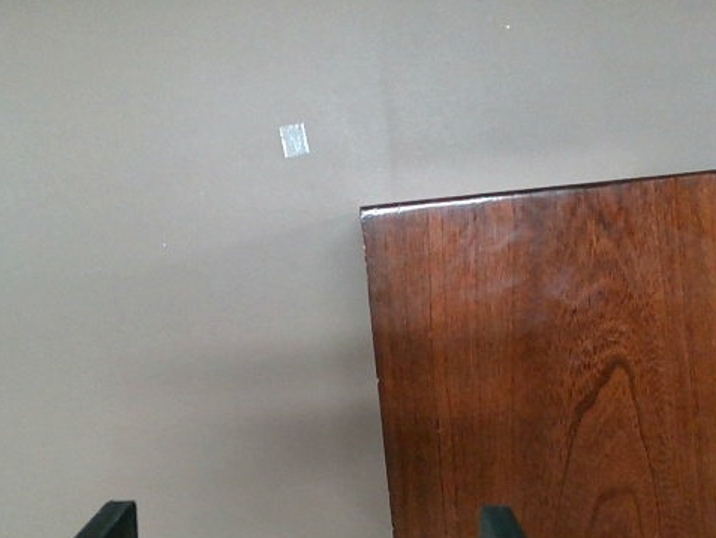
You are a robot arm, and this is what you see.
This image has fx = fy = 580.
- distance camera to the spot at pixel (345, 162): 570 mm.
- distance camera to the spot at pixel (150, 189): 573 mm.
- straight-line distance the spot at pixel (253, 219) to the spot at pixel (345, 162): 105 mm.
- z offset the spot at pixel (525, 23) from the spot at pixel (652, 460): 180 mm.
- depth order the spot at pixel (505, 144) vs the spot at pixel (656, 206) - farther: The spot at pixel (505, 144).
- sensor-to-spot at pixel (253, 219) distance: 575 mm.
- direct distance the spot at pixel (525, 23)–the spot at pixel (656, 206): 274 mm.
